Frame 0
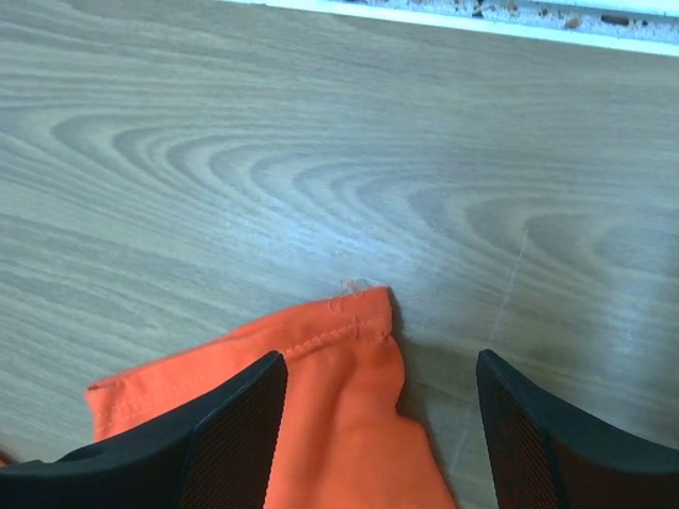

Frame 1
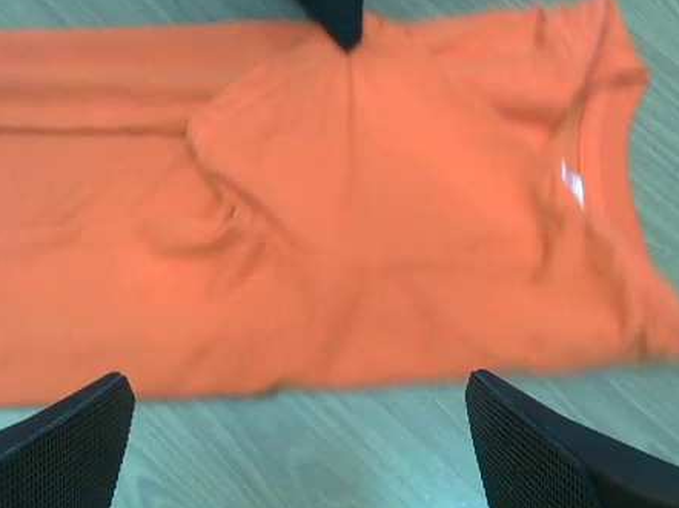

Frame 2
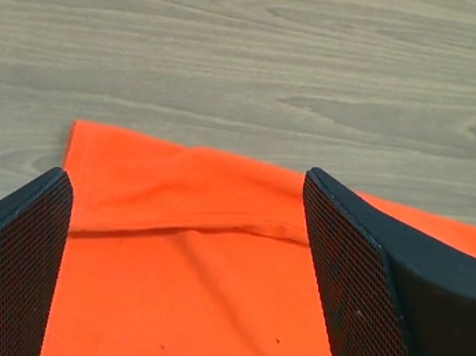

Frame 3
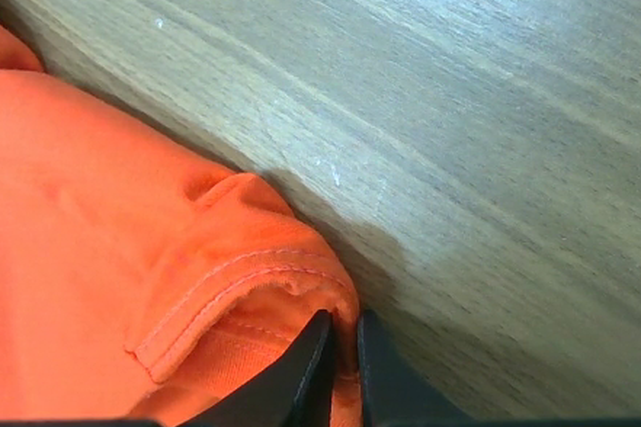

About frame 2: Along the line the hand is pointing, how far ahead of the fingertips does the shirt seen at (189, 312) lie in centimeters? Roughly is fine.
about 4 cm

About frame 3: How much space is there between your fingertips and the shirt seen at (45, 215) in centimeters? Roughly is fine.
about 11 cm

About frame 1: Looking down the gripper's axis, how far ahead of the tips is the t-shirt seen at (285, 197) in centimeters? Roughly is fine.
about 20 cm

